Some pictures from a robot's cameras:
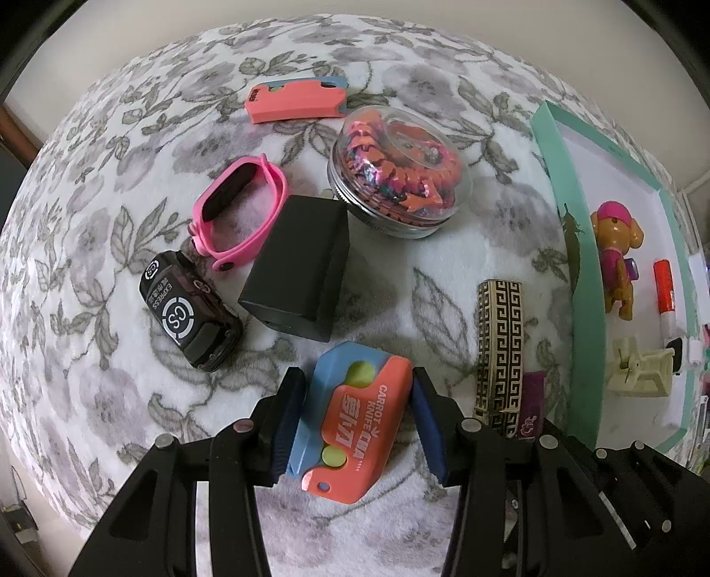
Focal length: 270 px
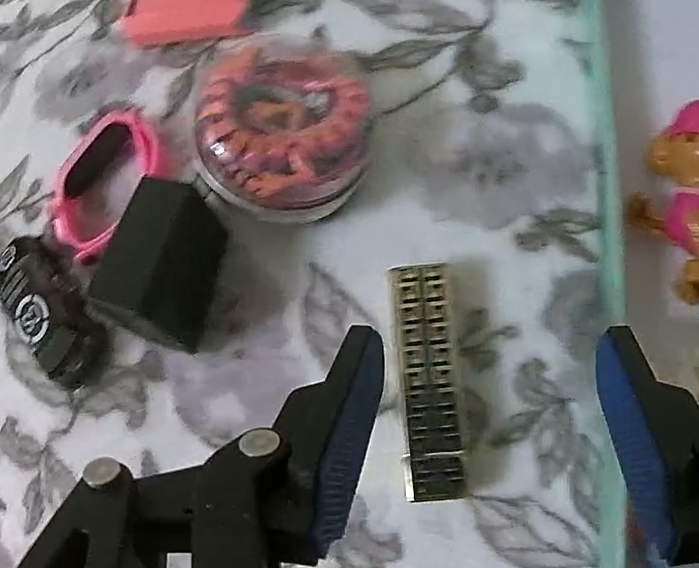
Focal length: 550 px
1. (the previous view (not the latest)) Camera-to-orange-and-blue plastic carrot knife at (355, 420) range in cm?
10.2 centimeters
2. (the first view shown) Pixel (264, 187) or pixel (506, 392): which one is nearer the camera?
pixel (506, 392)
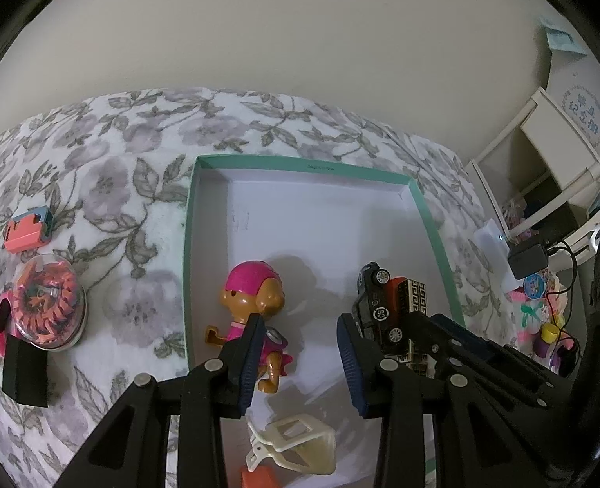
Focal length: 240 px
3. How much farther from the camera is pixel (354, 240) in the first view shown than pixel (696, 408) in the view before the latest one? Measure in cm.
5.8 centimeters
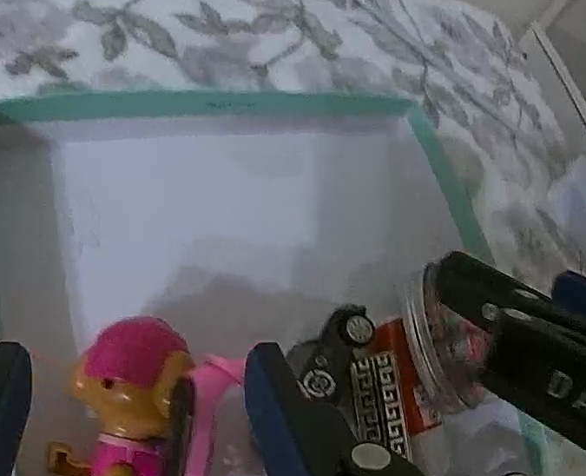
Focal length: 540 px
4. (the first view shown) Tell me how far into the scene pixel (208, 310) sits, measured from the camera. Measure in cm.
10.7 centimeters
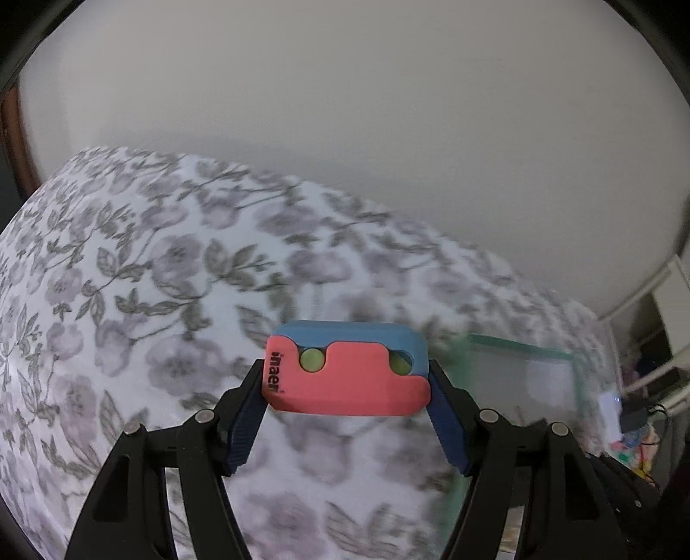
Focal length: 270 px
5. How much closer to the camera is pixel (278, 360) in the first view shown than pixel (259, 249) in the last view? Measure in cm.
14.9 centimeters
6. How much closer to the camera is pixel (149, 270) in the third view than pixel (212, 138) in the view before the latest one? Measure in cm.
9.6 centimeters
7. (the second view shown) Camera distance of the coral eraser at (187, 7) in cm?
22.9 centimeters
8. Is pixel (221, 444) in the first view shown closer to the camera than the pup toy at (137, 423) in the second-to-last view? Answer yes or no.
yes
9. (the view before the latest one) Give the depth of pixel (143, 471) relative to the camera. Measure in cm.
15.4 centimeters
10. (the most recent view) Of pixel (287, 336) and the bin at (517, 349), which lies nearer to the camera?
pixel (287, 336)
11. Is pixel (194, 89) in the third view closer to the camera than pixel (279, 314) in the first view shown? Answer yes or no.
no
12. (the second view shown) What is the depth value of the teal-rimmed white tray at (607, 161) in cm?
17.4 centimeters
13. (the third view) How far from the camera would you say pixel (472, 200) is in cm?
35.0 centimeters
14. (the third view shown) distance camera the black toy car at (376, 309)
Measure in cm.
15.8 centimeters
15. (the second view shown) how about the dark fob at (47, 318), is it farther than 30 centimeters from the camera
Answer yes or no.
no
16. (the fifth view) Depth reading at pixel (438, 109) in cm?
25.9 centimeters
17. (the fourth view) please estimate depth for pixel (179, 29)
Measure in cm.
28.5 centimeters
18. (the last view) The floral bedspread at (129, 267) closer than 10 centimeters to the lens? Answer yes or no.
no
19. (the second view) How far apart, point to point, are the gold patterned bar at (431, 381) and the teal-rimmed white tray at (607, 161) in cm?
9.9 centimeters
